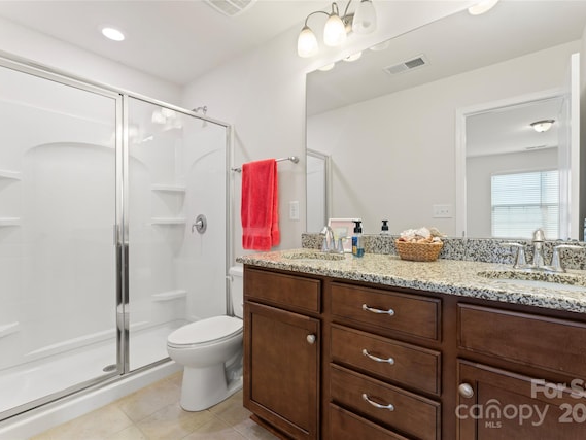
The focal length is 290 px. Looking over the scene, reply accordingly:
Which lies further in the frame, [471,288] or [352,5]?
[352,5]

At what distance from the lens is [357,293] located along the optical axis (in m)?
1.03

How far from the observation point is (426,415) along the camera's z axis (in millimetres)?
865

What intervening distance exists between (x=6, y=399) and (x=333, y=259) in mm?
1892

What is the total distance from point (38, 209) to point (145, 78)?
142cm

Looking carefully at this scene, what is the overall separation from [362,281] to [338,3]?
169cm

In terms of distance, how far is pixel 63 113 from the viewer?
226cm

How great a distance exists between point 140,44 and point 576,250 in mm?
2942

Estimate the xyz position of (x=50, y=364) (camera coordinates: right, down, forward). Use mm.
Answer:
(-1660, 993, 2085)

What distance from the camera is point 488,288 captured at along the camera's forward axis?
753 millimetres

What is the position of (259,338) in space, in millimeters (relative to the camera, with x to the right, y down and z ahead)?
(-160, 568, 1398)

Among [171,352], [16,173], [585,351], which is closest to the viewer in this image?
[585,351]

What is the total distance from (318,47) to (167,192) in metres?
1.65

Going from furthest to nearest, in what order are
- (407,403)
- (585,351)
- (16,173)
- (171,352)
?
(16,173)
(171,352)
(407,403)
(585,351)

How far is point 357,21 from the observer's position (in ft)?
5.13

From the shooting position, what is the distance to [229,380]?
1.90m

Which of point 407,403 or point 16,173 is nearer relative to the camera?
point 407,403

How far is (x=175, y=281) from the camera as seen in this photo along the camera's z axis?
260 cm

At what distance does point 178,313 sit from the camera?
2.57 m

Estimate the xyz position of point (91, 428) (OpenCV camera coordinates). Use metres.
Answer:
(-1.05, 1.09, 1.58)

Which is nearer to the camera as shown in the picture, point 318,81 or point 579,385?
point 579,385

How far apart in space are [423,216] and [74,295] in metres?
2.56

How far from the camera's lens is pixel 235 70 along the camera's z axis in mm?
2427
